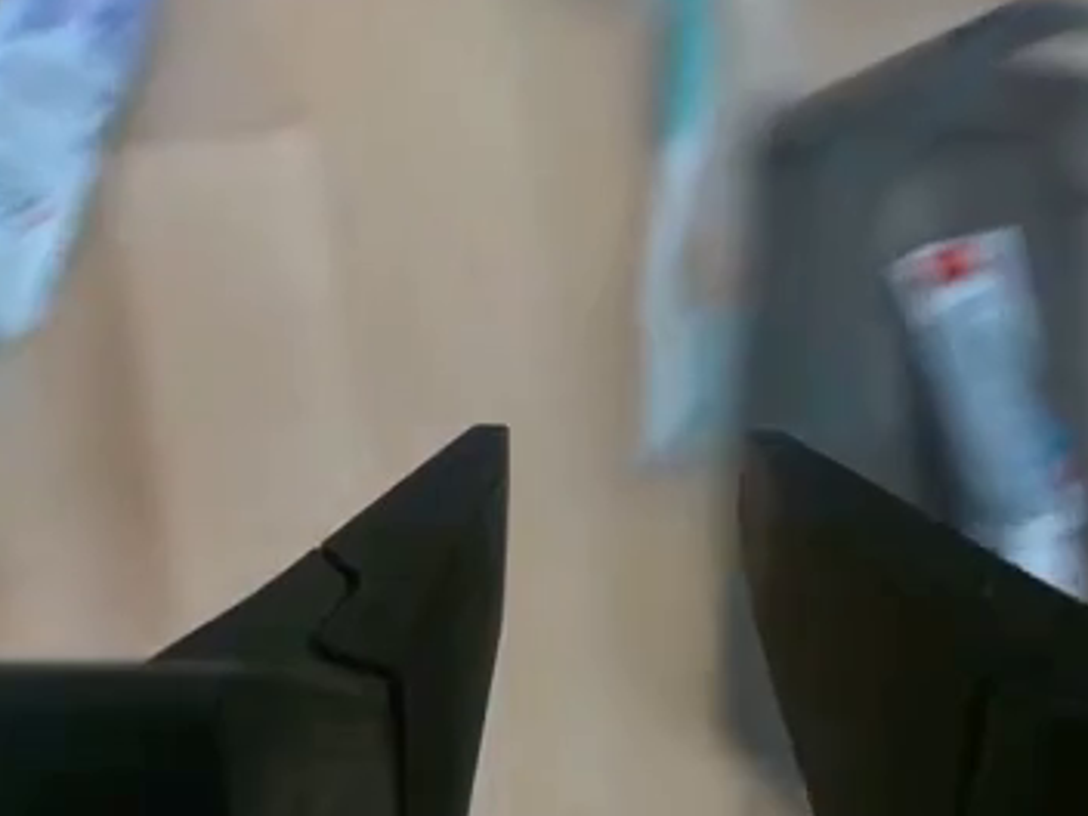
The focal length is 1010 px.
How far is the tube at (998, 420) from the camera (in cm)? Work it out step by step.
Physical span ≈ 3.3 cm
Edges: (926, 437), (1053, 408)
Apparent span = sqrt((1053 - 926)^2 + (437 - 408)^2) = 130 px
Depth = focal length * physical span / apparent span = 1010 * 3.3 / 130 = 25.6 cm
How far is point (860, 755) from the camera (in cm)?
7.5
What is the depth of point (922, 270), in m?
0.27
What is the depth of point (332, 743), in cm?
4.9
